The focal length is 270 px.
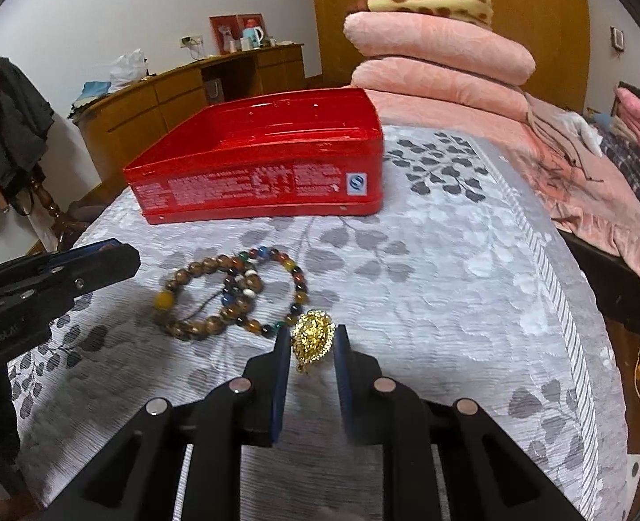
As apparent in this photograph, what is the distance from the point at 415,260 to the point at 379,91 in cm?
84.6

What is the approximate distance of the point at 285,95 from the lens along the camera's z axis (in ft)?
1.14

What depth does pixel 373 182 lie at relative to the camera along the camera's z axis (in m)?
0.20

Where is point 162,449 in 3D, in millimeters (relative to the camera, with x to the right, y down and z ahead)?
(-37, 44, 45)

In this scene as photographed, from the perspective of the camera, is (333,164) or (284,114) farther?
(284,114)

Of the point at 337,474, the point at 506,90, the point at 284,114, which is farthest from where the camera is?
the point at 506,90

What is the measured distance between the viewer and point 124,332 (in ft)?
0.51

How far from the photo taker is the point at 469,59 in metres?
0.57

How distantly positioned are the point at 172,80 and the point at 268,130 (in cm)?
147.6

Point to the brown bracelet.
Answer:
(205, 292)

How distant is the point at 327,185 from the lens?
8.18 inches

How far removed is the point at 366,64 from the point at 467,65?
0.35 metres

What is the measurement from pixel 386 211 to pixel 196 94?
1.81m

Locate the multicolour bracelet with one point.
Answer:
[287, 283]

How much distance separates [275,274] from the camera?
0.612 feet

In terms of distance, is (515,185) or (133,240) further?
(515,185)

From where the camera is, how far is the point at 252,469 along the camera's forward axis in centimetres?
9.9

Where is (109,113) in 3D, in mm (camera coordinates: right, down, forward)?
(-1103, -794, 959)

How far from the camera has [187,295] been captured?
0.586 ft

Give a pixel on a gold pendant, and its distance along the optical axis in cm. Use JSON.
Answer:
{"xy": [311, 339], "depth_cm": 11.7}
